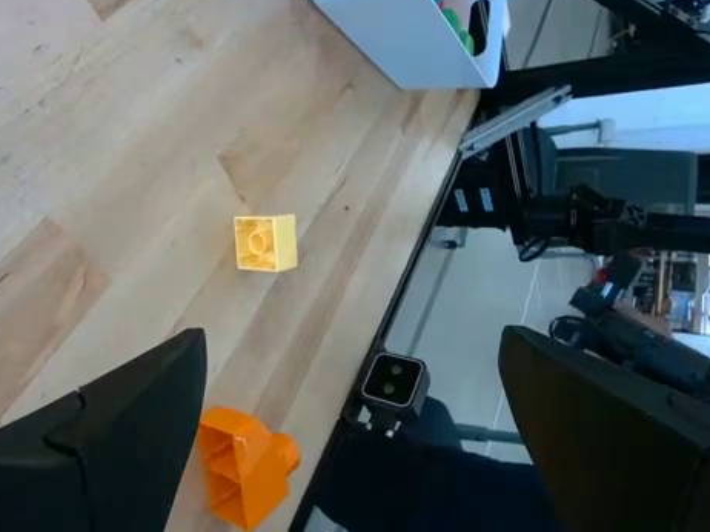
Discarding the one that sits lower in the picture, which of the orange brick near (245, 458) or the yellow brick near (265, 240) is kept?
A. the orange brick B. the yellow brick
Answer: B
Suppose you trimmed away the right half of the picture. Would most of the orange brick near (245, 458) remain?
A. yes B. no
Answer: A
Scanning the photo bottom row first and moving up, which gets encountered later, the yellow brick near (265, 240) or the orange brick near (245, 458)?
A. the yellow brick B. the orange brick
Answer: A
